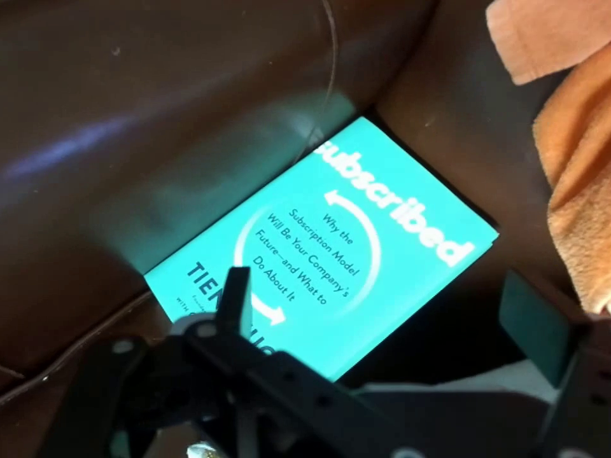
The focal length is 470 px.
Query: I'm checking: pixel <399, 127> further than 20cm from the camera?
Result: Yes
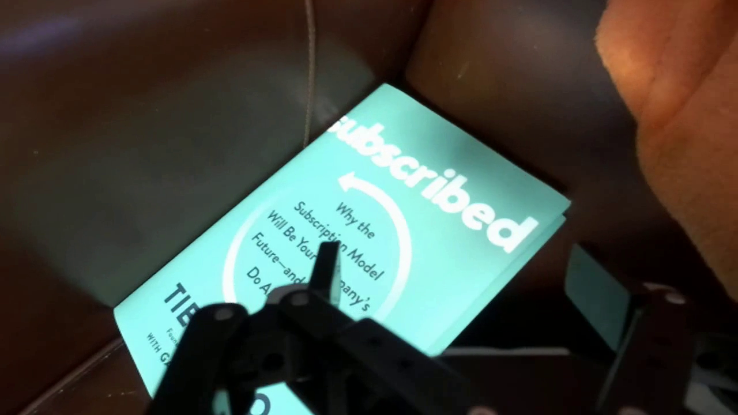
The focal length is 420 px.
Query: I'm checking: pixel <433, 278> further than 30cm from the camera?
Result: No
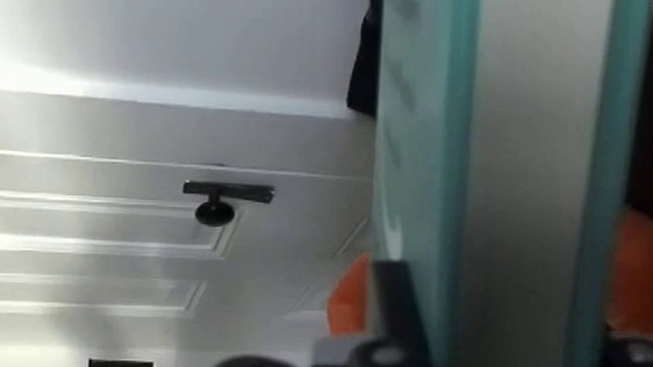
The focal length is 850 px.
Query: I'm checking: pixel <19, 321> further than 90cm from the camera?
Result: Yes
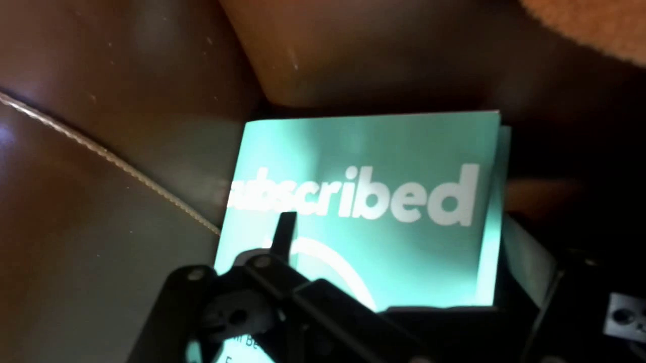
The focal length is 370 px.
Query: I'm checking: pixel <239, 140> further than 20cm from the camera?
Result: Yes
